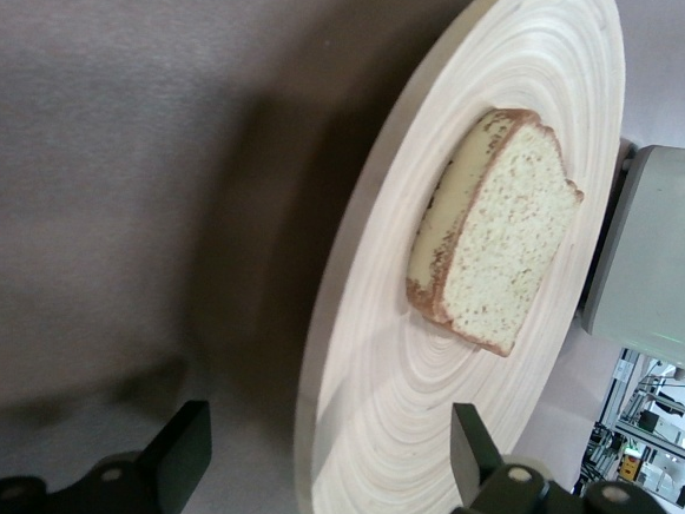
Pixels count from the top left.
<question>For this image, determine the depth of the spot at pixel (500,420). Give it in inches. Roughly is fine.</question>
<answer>13</answer>
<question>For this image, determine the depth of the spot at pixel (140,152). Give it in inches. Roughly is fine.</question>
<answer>5</answer>
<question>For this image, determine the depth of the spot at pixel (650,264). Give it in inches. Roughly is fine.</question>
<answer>20</answer>
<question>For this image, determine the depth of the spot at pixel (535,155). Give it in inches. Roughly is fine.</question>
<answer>8</answer>
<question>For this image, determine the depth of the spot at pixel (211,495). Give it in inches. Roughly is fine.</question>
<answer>7</answer>
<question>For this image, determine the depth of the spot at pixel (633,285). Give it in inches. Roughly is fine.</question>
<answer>20</answer>
